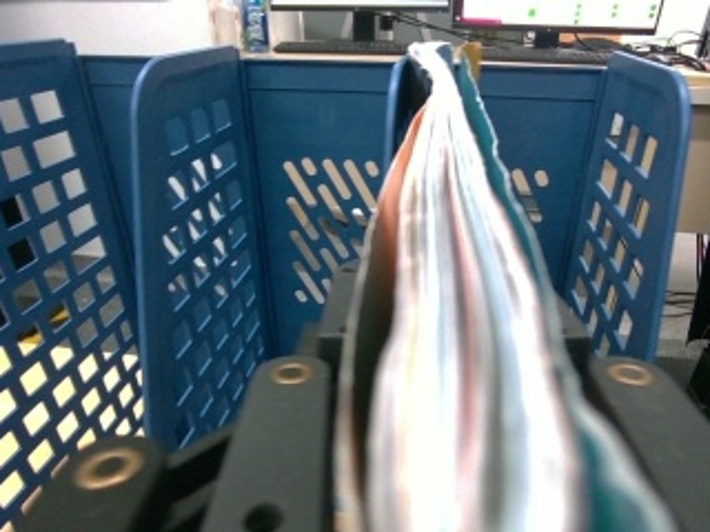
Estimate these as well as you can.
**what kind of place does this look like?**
an office or lab with desks

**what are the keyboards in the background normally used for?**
typing on a computer

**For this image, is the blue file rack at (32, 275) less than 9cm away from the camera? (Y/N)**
N

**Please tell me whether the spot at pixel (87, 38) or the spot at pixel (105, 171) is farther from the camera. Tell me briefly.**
Probably the spot at pixel (87, 38).

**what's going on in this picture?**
a dark gripper is holding a striped, multicolored piece of fabric in front of a blue plastic organizer with cut-out holes, with computer screens on a desk behind it.

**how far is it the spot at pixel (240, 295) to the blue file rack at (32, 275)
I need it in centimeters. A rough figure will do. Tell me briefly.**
Estimated: 9cm.

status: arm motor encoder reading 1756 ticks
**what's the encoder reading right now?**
the arm motor encoder reads 1756 ticks.

